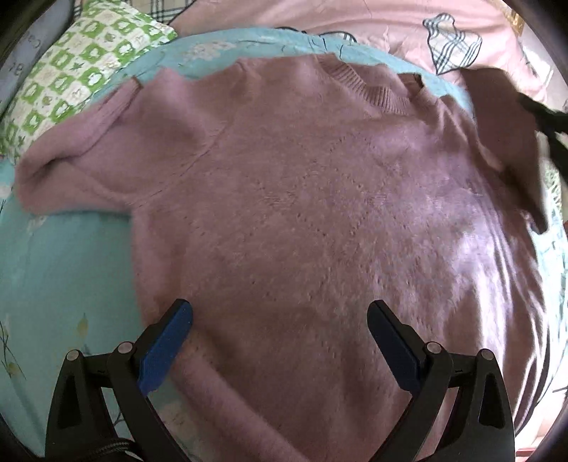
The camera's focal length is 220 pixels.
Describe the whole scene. A mauve long-sleeved top is laid out on a turquoise sheet with a faded floral pattern. Black gripper fingers with blue parts are visible at the bottom, and part of another dark gripper is at the right, near a raised, blurry part of the fabric. Patterned and pink fabrics, including a green and white one, lie along the top edge.
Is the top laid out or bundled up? Laid out, slightly wrinkled
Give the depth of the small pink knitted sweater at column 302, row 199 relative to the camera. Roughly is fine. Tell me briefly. Approximately 157 mm.
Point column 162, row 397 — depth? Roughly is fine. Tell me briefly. Depth: 102 mm.
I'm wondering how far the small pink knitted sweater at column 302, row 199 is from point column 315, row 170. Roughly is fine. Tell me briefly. 31 mm or so.
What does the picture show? A dusty mauve long-sleeved top lies on a turquoise patterned sheet, with dark gripper fingers with blue parts reaching in from the edges.
